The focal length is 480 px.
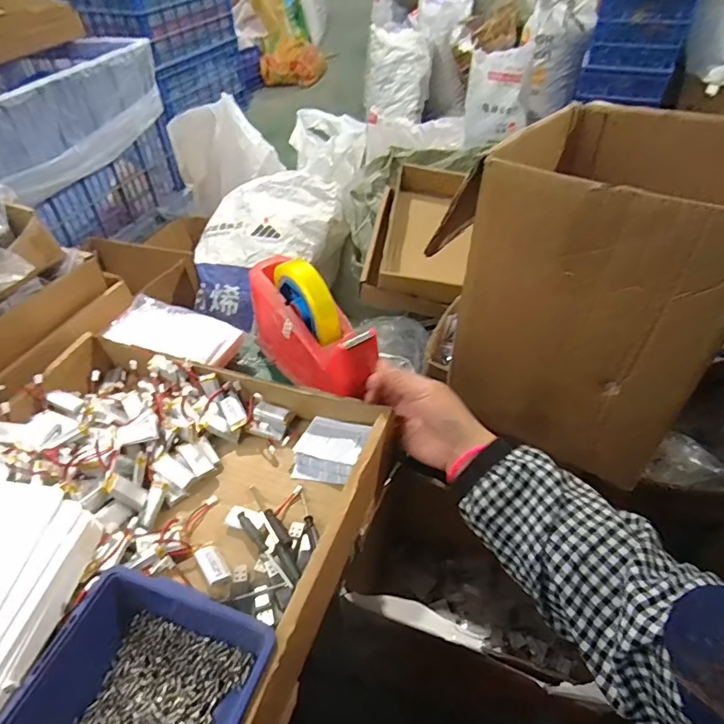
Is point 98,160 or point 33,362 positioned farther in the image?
point 98,160

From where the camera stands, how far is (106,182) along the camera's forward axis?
1.454 meters

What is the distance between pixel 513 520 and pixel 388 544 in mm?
835

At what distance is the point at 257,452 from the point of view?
49.7cm

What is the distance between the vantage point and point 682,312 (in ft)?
1.565

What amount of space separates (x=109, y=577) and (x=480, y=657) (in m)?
0.556

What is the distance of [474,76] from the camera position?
8.195ft

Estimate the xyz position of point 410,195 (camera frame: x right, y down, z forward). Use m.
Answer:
(0.117, -0.392, 1.221)

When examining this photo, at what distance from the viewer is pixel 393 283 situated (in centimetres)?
104.6

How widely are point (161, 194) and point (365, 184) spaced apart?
75.7cm

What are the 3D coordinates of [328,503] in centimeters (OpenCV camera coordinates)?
(-3.3, 13.7, 45.1)

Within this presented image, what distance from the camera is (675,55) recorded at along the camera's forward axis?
2.050 metres

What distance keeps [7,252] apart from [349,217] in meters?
1.064

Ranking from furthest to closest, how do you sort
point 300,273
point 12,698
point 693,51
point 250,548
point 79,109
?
point 693,51 > point 79,109 > point 300,273 > point 250,548 > point 12,698

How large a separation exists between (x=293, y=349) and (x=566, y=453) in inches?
14.91

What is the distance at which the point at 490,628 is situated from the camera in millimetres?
919

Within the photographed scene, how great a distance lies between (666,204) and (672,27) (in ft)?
6.968

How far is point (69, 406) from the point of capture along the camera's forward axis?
50.8cm

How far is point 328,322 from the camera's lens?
19.66 inches

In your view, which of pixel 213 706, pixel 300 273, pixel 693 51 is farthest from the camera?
pixel 693 51

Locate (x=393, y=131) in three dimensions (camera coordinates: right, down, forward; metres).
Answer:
(0.094, -0.676, 1.539)

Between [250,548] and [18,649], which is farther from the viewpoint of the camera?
[250,548]

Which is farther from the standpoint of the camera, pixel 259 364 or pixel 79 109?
pixel 79 109
